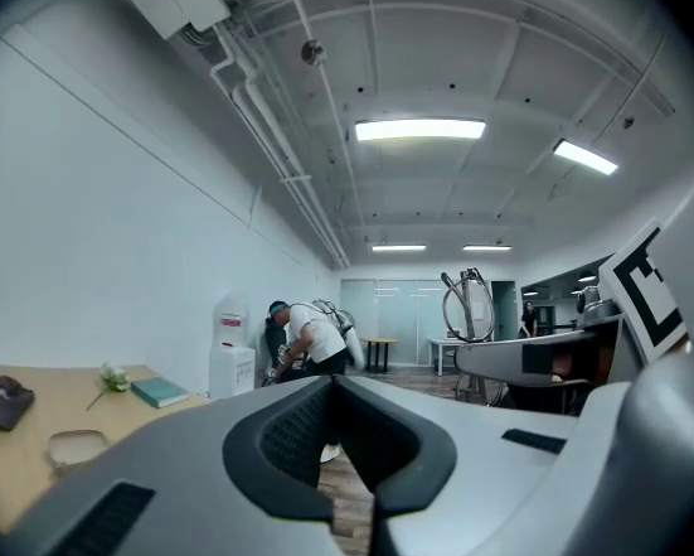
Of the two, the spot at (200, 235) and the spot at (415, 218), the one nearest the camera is the spot at (200, 235).
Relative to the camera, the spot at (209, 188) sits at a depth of 1.53 meters.
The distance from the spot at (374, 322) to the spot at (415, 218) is 3.11 meters.
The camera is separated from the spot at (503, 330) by 4.50 meters.
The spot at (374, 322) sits 5.39 meters from the camera.
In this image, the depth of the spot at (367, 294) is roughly 5.66 meters.
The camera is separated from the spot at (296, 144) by 2.55 meters.
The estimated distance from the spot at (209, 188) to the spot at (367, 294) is 4.77 meters.
